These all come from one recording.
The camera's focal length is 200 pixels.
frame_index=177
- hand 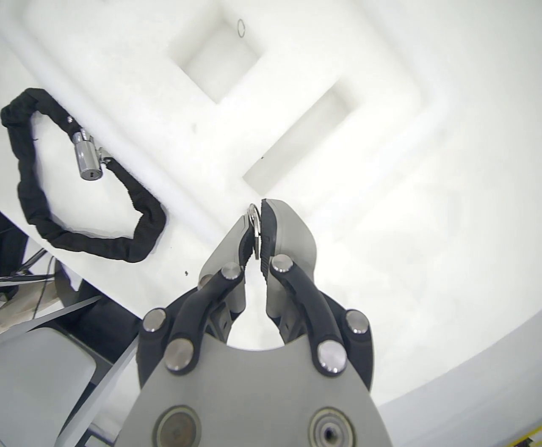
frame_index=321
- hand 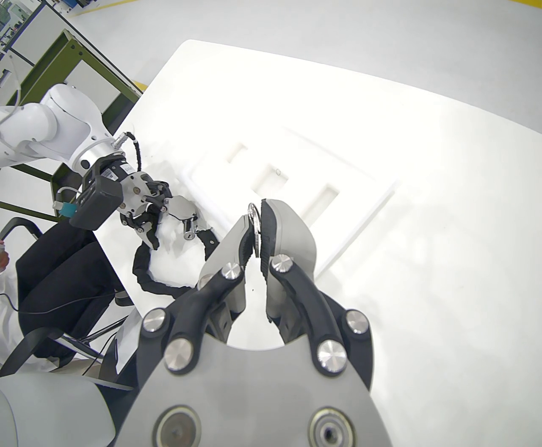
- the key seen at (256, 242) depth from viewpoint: 11.9 centimeters
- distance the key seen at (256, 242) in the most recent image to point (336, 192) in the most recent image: 20.0 centimeters
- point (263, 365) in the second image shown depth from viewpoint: 5.7 centimeters
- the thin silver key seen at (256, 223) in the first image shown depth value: 12.0 centimeters
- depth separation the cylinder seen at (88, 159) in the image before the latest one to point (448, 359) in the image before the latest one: 6.1 centimeters
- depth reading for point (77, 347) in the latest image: 62.8 centimeters
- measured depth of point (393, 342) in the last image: 23.4 centimeters
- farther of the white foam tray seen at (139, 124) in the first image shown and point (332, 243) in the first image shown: Point (332, 243) in the first image shown
